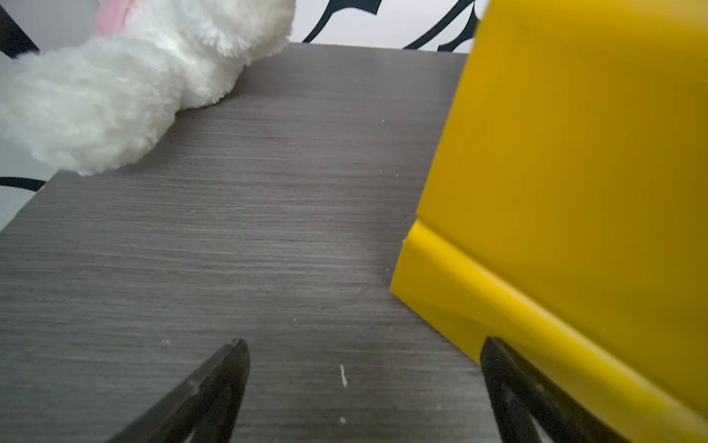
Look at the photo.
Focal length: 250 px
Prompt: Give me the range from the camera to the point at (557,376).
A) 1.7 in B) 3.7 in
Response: B

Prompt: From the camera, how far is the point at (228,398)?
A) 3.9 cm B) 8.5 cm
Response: B

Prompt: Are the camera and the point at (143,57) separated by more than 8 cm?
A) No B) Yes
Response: B

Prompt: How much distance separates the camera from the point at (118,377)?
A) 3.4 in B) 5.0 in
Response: B

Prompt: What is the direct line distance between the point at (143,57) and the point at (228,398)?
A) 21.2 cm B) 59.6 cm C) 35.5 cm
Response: A

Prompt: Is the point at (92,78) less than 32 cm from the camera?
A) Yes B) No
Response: A

